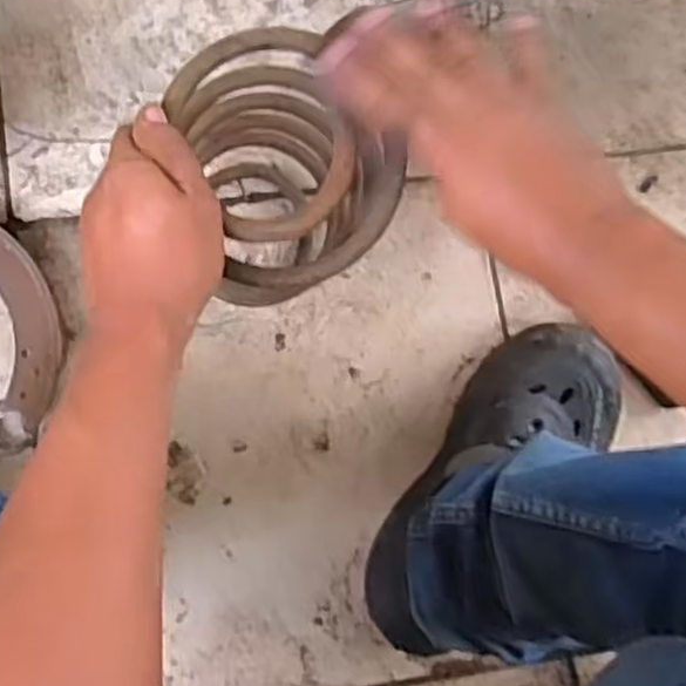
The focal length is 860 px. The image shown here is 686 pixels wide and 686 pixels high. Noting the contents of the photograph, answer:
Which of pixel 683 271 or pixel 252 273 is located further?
pixel 252 273

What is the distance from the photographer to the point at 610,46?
0.79m

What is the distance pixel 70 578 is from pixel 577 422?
1.640ft

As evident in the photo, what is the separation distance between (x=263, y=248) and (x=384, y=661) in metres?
0.34

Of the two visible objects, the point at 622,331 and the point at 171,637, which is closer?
the point at 622,331

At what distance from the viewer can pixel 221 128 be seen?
0.58 metres

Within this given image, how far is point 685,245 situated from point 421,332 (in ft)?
1.26

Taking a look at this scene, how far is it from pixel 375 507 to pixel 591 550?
0.24m

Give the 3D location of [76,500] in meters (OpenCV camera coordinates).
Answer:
(-0.098, 0.056, 0.310)

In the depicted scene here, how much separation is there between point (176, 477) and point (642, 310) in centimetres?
43.2

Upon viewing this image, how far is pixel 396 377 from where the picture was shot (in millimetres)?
746

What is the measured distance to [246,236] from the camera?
1.378 ft

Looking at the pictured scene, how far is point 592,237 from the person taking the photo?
389 millimetres

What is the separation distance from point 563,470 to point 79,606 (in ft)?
1.11

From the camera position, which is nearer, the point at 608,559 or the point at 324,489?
the point at 608,559

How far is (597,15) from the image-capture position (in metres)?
0.79

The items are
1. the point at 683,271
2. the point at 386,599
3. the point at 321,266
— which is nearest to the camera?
the point at 683,271

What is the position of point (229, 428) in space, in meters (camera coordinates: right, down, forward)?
(-0.097, 0.067, 0.710)

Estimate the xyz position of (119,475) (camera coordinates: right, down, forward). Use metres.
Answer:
(-0.086, 0.049, 0.323)

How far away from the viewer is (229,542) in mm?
708

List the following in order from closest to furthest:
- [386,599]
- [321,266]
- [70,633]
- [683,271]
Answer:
[70,633] → [683,271] → [321,266] → [386,599]

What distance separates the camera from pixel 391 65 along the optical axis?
41.6 centimetres

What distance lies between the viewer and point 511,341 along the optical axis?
0.75 meters
